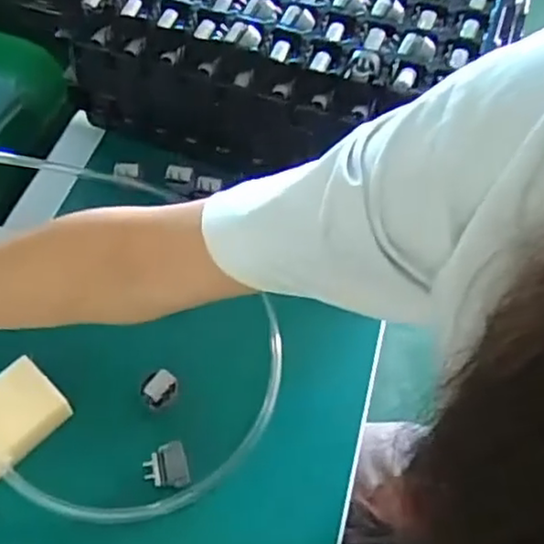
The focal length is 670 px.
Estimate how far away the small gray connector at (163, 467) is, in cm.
45.1
